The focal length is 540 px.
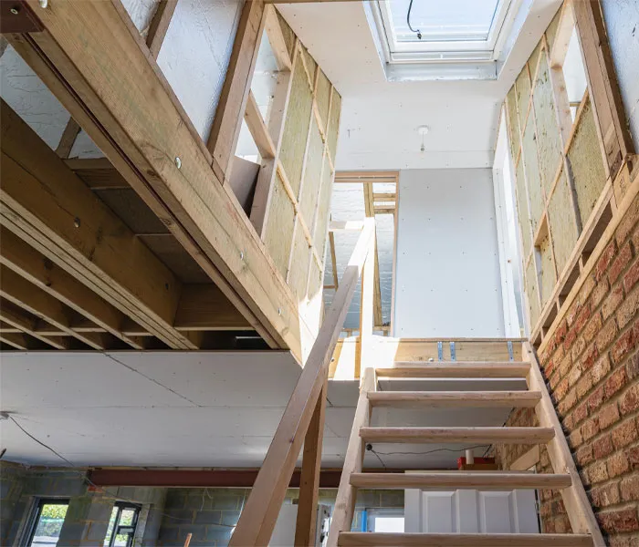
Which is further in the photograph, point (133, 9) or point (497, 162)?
point (497, 162)

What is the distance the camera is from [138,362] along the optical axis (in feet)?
10.6

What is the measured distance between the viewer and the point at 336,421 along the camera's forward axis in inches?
172

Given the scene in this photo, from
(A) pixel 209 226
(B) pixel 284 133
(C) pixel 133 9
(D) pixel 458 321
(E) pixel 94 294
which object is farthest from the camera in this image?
(D) pixel 458 321

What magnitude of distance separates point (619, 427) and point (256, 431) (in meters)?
3.40

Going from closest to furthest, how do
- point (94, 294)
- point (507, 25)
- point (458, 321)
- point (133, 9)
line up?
point (133, 9), point (94, 294), point (507, 25), point (458, 321)

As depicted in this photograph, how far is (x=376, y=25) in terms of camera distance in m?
4.33

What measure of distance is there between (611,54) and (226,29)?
5.28ft

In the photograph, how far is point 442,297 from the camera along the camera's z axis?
17.5 feet

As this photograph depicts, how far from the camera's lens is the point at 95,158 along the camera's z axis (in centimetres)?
206

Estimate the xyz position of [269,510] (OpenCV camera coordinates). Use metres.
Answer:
(-0.12, 0.57, 1.28)

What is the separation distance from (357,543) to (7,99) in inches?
86.6

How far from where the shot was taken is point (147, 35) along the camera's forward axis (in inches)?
66.2

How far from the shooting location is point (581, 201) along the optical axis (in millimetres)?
2551

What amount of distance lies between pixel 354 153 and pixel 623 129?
4.06 metres

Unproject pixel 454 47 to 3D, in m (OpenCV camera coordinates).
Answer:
(1.18, -1.97, 4.72)

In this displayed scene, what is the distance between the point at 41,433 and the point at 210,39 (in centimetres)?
448

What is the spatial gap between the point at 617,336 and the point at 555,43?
2.24 meters

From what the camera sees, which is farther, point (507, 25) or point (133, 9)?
point (507, 25)

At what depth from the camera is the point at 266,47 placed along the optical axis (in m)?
3.53

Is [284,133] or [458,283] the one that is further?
[458,283]

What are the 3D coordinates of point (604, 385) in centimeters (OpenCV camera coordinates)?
(108, 42, 204)

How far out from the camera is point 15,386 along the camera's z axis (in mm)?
3732
